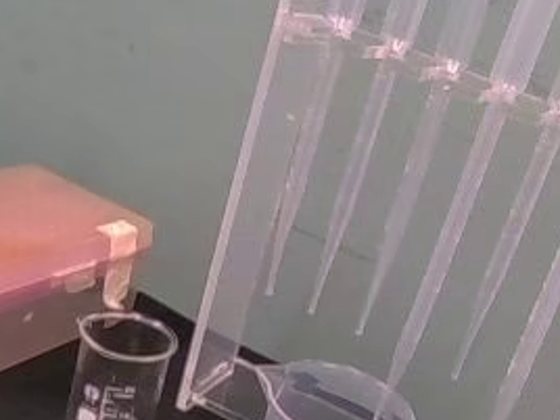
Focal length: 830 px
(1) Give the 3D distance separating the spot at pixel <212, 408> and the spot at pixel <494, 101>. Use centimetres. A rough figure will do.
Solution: Roughly 19 cm in a straight line.
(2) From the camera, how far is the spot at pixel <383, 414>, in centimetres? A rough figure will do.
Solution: 31 cm from the camera.
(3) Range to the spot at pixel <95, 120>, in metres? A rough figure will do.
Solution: Close to 0.79 m.
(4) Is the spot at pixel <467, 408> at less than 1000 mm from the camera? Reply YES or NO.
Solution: YES.
